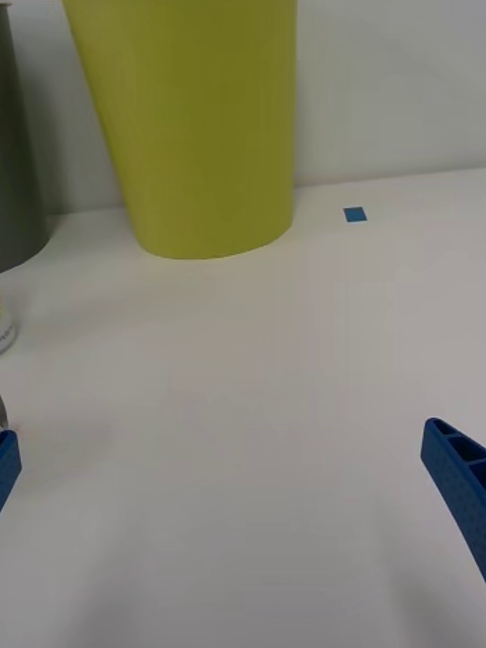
Of the spot at column 171, row 551 and the spot at column 0, row 193, the camera is farther from the spot at column 0, row 193.
The estimated depth of the spot at column 220, row 212 from the camera is 461 mm.
From where the picture was taken, the spot at column 90, row 561 is about 235 mm away.
The camera sees the spot at column 318, row 278 at a depth of 430 mm.
From the lens, the spot at column 131, row 371 is about 351 mm away.
In camera coordinates, the spot at column 474, row 253 has a depth of 438 mm.
